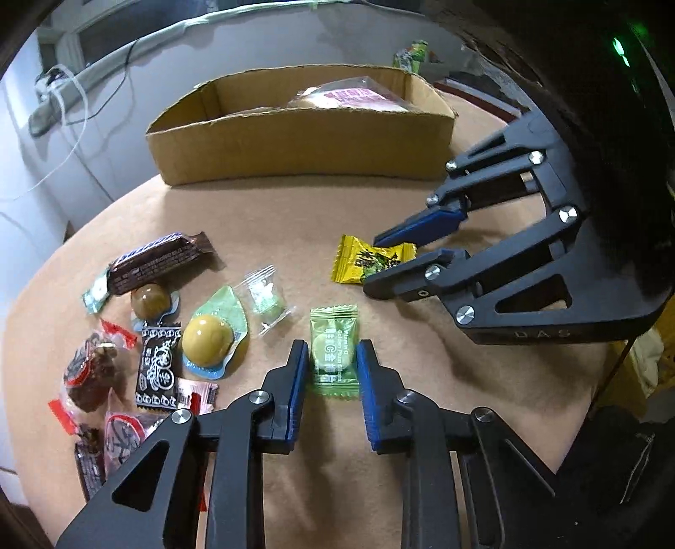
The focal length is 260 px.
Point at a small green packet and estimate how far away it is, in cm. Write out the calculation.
Location: (333, 327)
Endpoints: (333, 306), (336, 396)
Apparent span = √((336 − 333)² + (396 − 306)²) = 90 px
Physical span ≈ 4.4 cm
Distance = focal length × physical span / apparent span = 260 × 4.4 / 90 = 12.7 cm
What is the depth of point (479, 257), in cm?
8.3
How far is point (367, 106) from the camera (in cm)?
19.7
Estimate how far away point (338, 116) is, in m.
0.143
